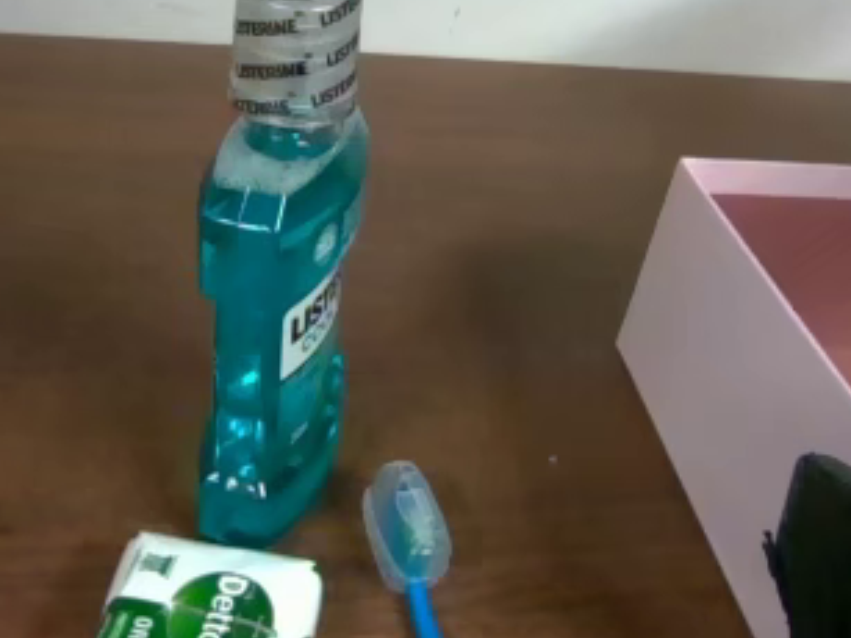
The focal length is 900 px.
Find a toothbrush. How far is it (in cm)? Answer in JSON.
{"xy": [400, 517], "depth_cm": 27.6}
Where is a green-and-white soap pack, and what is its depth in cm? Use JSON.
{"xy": [212, 608], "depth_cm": 23.1}
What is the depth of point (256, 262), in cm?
22.3
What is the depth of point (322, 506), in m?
0.30
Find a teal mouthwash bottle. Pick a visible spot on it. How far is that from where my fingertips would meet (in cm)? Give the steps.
Where the fingertips would meet: pixel (343, 509), depth ≈ 9.5 cm
Teal mouthwash bottle: pixel (289, 162), depth ≈ 22.4 cm
Forward = object depth - fingertip depth = 22.4 - 9.5 = 12.9 cm
Right of the fingertips ≈ -1.5 cm
Down from the fingertips ≈ -4.1 cm
Distance = sqrt(forward^2 + right^2 + down^2) = sqrt(12.9^2 + (-1.5)^2 + (-4.1)^2) = 13.6 cm
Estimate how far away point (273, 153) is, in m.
0.22
